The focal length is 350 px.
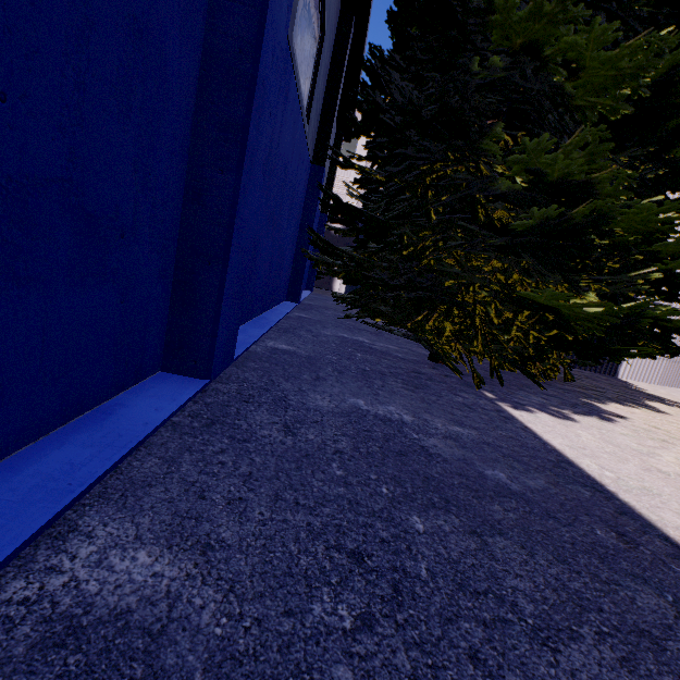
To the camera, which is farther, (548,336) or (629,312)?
(548,336)

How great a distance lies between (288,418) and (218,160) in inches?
98.7

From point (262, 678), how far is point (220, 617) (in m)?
0.28

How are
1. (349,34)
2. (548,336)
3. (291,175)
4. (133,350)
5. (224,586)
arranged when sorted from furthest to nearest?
(349,34) → (291,175) → (548,336) → (133,350) → (224,586)

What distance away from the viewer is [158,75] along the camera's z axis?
2532 mm

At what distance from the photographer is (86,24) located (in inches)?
72.0

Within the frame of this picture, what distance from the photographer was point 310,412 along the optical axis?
3.52 meters

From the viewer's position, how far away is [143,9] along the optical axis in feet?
7.31

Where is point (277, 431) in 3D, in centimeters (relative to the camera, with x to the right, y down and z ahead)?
(-53, 78, 298)

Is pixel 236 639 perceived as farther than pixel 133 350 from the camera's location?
No

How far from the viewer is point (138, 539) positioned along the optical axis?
1.63 m

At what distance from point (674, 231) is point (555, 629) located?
21.3ft

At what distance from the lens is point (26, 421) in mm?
1975

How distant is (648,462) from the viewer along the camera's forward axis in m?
4.26

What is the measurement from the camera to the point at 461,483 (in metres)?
2.79

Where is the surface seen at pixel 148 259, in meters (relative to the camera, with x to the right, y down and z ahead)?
(-1.61, -0.68, 2.92)

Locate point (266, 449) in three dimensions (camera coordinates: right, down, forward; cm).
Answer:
(-56, 84, 265)

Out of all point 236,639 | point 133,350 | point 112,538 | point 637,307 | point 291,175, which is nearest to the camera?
point 236,639

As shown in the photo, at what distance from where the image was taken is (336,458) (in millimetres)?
2748

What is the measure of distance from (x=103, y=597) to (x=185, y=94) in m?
3.51

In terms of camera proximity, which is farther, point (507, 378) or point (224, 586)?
point (507, 378)

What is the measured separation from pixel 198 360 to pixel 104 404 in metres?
1.01

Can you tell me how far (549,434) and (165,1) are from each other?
18.7 feet
